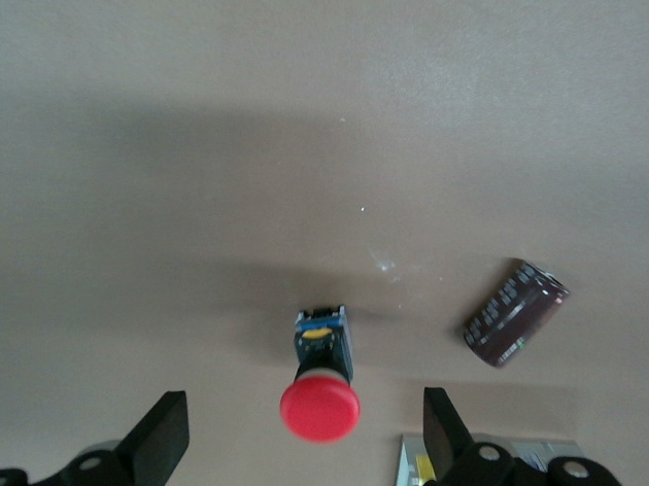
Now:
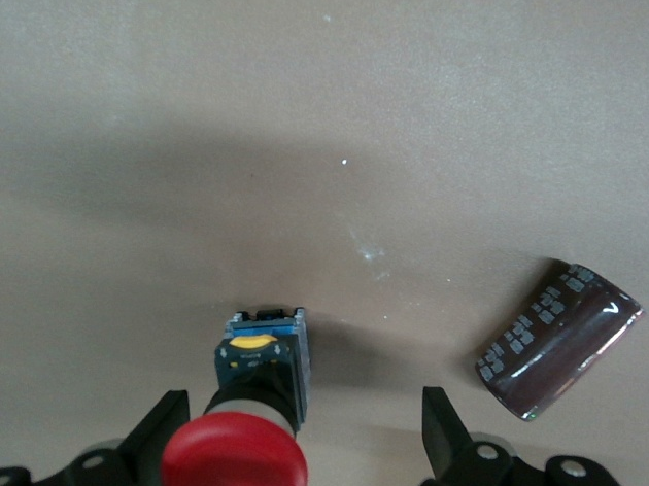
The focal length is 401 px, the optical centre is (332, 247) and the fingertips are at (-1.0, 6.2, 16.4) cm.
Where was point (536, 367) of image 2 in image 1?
[501, 334]
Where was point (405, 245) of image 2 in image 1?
[409, 259]
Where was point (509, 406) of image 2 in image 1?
[486, 360]
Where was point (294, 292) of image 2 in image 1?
[336, 296]
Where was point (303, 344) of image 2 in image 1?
[346, 329]
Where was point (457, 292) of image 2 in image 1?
[447, 286]
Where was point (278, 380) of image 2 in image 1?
[335, 355]
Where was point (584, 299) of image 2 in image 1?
[528, 288]
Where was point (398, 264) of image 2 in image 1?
[405, 271]
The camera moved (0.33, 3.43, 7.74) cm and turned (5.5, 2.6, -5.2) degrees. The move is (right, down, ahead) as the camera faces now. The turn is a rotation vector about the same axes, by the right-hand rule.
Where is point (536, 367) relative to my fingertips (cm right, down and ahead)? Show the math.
In image 1: (501, 334)
Lens distortion: small
With the camera's turn undone = (501, 334) rotated by (-5.5, -2.6, 5.2) degrees = (474, 388)
Parallax in x = 474 - 536 = -62 px
Pixels from centre = 474 - 332 = 142 px
Depth = (focal length * move right - pixels from centre * move ahead) / parallax = (401 * 0.33 - 142 * 7.74) / (-62) = (132.33 - 1099.08) / (-62) = -966.75 / (-62) = 15.6 cm
Right of the camera = (x - centre x) * depth / focal length = (536 - 332) * 15.6 / 401 = 7.9 cm
Down from the camera = (y - centre y) * depth / focal length = (367 - 247) * 15.6 / 401 = 4.7 cm
From the fingertips = (right, down, depth) - fingertips = (7.9, 4.7, 15.6) - (-1.0, 6.2, 16.4) = (8.9, -1.5, -0.8) cm
Between the fingers? no
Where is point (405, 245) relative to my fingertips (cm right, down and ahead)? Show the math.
In image 1: (409, 259)
Lens distortion: small
With the camera's turn undone = (409, 259) rotated by (-5.5, -2.6, 5.2) degrees = (388, 304)
Parallax in y = 304 - 245 = 59 px
Pixels from centre = 304 - 247 = 57 px
Depth = (focal length * move down - pixels from centre * move ahead) / parallax = (401 * 3.43 - 57 * 7.74) / 59 = (1375.43 - 441.18) / 59 = 934.25 / 59 = 15.8 cm
Right of the camera = (x - centre x) * depth / focal length = (405 - 332) * 15.8 / 401 = 2.9 cm
Down from the camera = (y - centre y) * depth / focal length = (245 - 247) * 15.8 / 401 = -0.1 cm
From the fingertips = (right, down, depth) - fingertips = (2.9, -0.1, 15.8) - (-1.0, 6.2, 16.4) = (3.9, -6.3, -0.6) cm
Between the fingers? no
